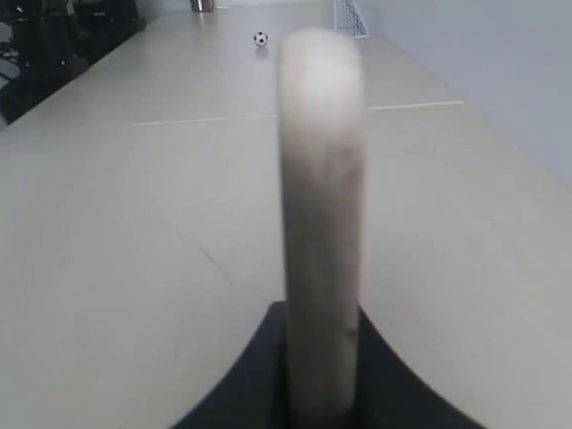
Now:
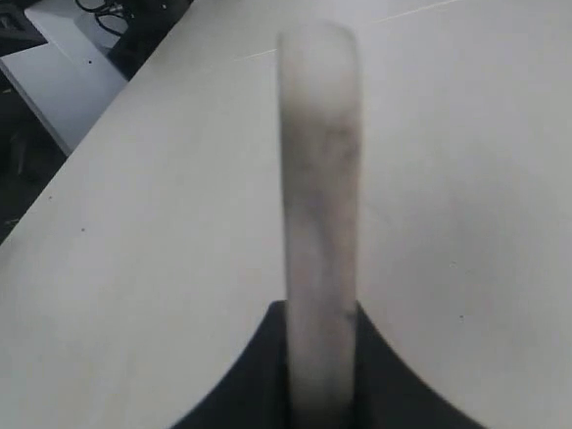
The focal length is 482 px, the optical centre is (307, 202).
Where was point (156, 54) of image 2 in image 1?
[43, 105]
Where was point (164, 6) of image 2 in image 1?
[62, 62]
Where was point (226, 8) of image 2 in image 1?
[126, 77]
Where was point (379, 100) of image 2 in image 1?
[247, 182]
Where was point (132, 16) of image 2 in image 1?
[27, 64]
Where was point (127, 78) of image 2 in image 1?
[8, 123]
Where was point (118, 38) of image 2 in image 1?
[6, 83]
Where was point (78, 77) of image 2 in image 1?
out of view
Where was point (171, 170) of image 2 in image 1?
[33, 217]
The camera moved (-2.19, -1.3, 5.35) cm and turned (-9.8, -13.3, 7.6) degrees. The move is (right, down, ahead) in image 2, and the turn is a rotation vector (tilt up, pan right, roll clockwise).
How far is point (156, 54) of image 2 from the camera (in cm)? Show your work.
In image 1: (43, 105)
Lens distortion: small
Without the rotation = (43, 105) rotated by (9.8, 13.3, -7.6) degrees = (152, 57)
Disparity in x = 152 - 156 = -4 px, too small to triangulate
Estimated depth ≈ 81.8 cm
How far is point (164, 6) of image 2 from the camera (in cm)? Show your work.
In image 1: (62, 62)
Lens distortion: small
Without the rotation = (62, 62) rotated by (9.8, 13.3, -7.6) degrees = (160, 11)
Disparity in y = 11 - 6 = 5 px, too small to triangulate
Estimated depth ≈ 98.2 cm
